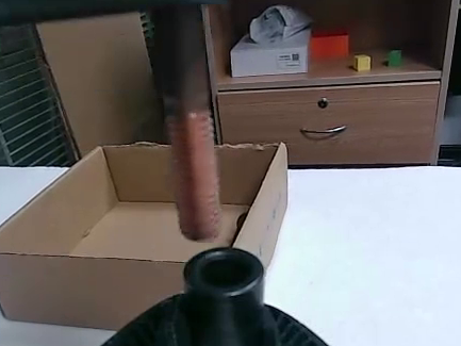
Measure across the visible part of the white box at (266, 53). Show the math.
Physical size: about 18.0 cm
Edges: (231, 56), (307, 50)
Size in pixels = sqrt((307 - 231)^2 + (56 - 50)^2) = 76 px
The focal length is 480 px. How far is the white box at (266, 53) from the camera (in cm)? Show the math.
Distance from the camera = focal length * physical size / size in pixels = 480 * 18.0 / 76 = 113.7 cm
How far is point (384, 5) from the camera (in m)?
1.198
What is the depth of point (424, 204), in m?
0.363
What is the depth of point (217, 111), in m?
1.161
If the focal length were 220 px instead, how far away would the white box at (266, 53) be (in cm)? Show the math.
Distance from the camera = focal length * physical size / size in pixels = 220 * 18.0 / 76 = 52.1 cm
